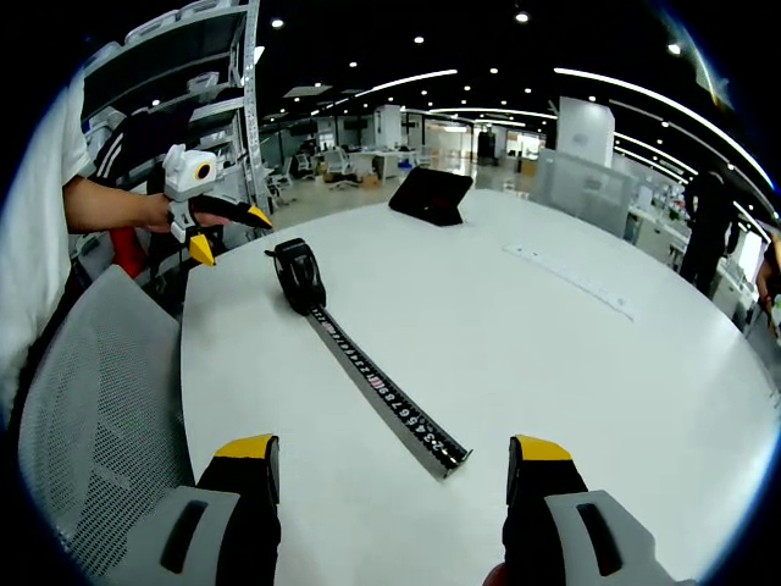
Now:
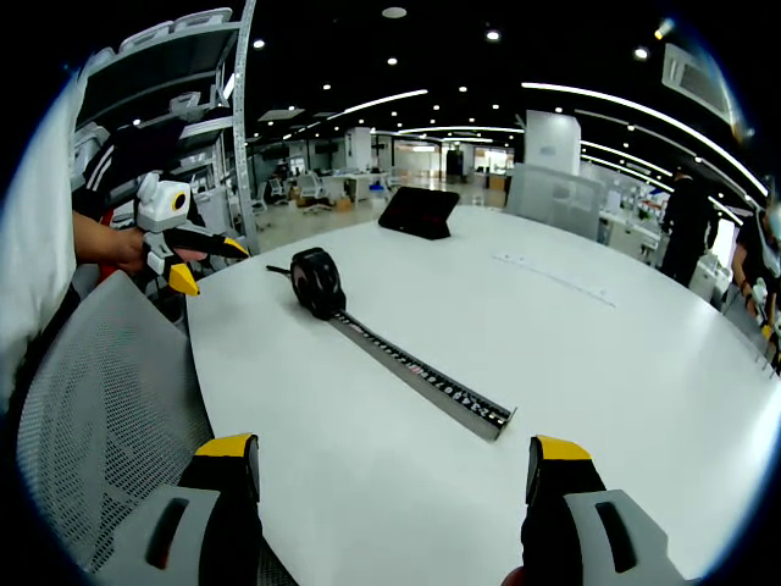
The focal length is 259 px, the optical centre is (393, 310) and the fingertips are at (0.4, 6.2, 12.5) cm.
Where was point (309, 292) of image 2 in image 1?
[287, 286]
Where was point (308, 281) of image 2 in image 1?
[285, 275]
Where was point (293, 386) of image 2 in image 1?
[258, 385]
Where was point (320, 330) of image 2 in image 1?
[297, 325]
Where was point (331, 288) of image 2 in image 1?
[308, 283]
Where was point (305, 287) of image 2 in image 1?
[284, 281]
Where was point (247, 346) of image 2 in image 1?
[229, 337]
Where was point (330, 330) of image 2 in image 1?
[305, 326]
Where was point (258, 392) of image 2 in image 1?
[227, 389]
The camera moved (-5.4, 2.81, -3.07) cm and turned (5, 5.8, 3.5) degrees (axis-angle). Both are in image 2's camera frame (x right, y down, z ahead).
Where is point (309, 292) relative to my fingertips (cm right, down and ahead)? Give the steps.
Same point in image 1: (287, 286)
Lens distortion: small
Corrected for the turn = (287, 286) rotated by (-5, -5.8, -3.5) degrees = (255, 316)
Shift in x = 255 - 309 = -54 px
Pixels from centre = 255 - 393 = -138 px
Depth = (focal length * move right - pixels from centre * move ahead) / shift = (259 * (-5.4) - (-138) * (-3.07)) / (-54) = (-1398.6 - 423.66) / (-54) = -1822.26 / (-54) = 33.7 cm
Right of the camera ≈ -11.4 cm
Down from the camera ≈ -2.5 cm
Offset = (right, down, depth) - fingertips = (-11.4, -2.5, 33.7) - (0.4, 6.2, 12.5) = (-11.8, -8.7, 21.2) cm
Would closing now pinch that exact spot? no
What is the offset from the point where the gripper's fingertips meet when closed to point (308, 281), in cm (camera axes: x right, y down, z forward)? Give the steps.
Same point in image 1: (285, 275)
Lens distortion: small
Corrected for the turn = (285, 275) rotated by (-5, -5.8, -3.5) degrees = (252, 304)
Shift in x = 252 - 308 = -56 px
Pixels from centre = 252 - 393 = -141 px
Depth = (focal length * move right - pixels from centre * move ahead) / shift = (259 * (-5.4) - (-141) * (-3.07)) / (-56) = (-1398.6 - 432.87) / (-56) = -1831.47 / (-56) = 32.7 cm
Right of the camera ≈ -11.3 cm
Down from the camera ≈ -3.8 cm
Offset = (right, down, depth) - fingertips = (-11.3, -3.8, 32.7) - (0.4, 6.2, 12.5) = (-11.7, -10.0, 20.2) cm
Would closing now pinch that exact spot? no
